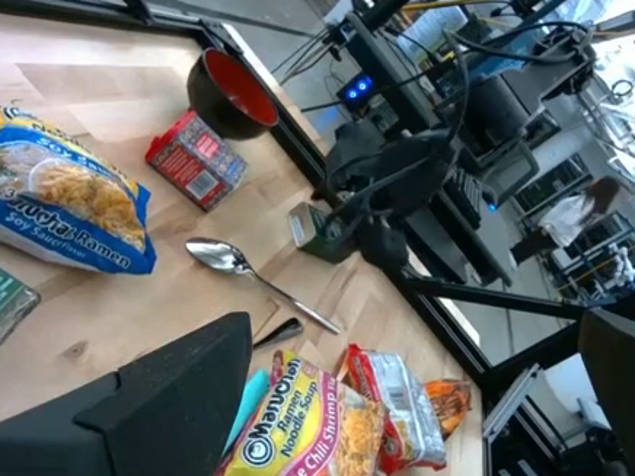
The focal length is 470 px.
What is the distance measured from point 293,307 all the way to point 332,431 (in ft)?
0.557

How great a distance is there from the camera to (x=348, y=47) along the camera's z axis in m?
1.179

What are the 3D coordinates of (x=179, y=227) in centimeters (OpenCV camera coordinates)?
(-12.5, -0.9, 45.5)

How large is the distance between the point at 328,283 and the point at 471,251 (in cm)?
70.1

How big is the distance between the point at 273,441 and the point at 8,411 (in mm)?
156

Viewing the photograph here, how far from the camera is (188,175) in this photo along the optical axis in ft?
1.559

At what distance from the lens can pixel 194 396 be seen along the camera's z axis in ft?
0.272

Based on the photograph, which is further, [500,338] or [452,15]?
[500,338]

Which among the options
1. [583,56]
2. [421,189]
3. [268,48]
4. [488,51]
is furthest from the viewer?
[268,48]

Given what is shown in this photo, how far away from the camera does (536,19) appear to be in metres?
0.918

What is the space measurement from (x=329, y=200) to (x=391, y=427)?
1.200 feet

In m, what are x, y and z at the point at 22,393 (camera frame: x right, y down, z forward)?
(-0.161, 0.086, 0.277)

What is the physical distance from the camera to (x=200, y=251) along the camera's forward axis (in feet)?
1.470

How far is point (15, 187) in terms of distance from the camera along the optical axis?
28.7 centimetres

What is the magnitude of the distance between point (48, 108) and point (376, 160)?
29.2cm

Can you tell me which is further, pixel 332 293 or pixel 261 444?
pixel 332 293

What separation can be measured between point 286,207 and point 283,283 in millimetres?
141

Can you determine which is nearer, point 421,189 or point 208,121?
point 421,189

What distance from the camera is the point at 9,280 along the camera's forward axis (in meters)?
0.263

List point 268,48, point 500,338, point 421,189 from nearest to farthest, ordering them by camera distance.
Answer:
point 421,189, point 500,338, point 268,48

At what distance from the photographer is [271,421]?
34.6 centimetres

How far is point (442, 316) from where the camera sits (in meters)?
0.785

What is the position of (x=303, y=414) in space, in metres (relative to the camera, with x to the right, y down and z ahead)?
(-0.010, 0.135, 0.361)
